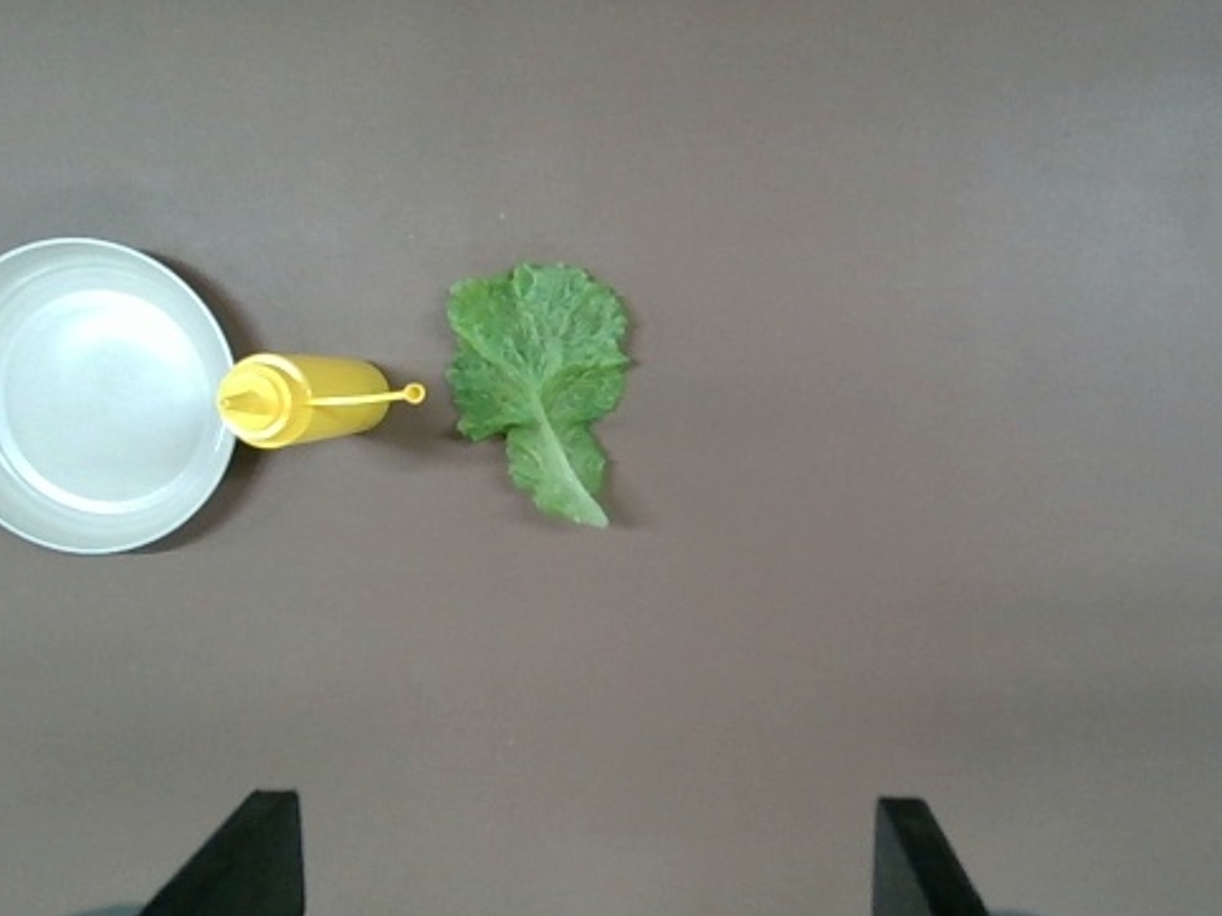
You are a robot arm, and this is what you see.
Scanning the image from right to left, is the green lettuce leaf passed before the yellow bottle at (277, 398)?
yes

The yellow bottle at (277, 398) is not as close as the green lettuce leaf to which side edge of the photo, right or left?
right

